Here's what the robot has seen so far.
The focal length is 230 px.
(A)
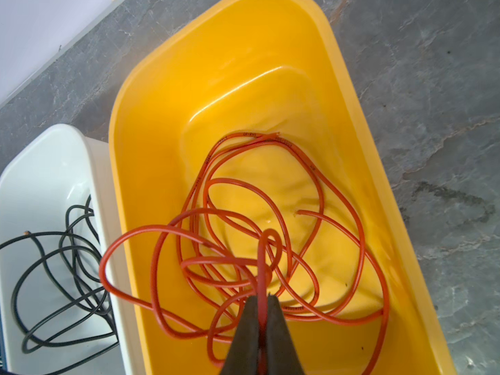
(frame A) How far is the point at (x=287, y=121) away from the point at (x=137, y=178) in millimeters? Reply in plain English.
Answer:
122 mm or so.
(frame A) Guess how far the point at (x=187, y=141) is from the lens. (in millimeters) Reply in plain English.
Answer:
That's 214 mm.
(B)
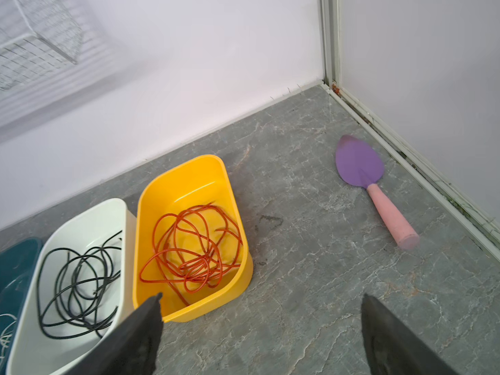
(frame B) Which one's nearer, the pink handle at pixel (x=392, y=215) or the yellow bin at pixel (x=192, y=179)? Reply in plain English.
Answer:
The pink handle is closer to the camera.
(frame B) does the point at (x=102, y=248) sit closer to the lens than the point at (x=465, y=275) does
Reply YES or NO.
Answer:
NO
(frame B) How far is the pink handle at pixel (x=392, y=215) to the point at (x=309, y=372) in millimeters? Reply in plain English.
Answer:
About 202 mm.
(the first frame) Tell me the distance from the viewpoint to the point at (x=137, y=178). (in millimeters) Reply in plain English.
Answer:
178 mm, roughly.
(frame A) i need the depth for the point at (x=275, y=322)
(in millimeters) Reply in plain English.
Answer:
Somewhere near 76 mm.
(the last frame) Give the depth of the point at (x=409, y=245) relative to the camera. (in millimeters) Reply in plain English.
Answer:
The camera is 271 mm from the point at (x=409, y=245).
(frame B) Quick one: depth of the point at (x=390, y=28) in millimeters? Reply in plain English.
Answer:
The point at (x=390, y=28) sits about 351 mm away.
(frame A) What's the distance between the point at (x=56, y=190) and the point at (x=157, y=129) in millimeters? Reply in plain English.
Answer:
approx 173 mm
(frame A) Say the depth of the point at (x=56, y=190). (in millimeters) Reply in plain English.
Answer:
Depth: 275 mm.
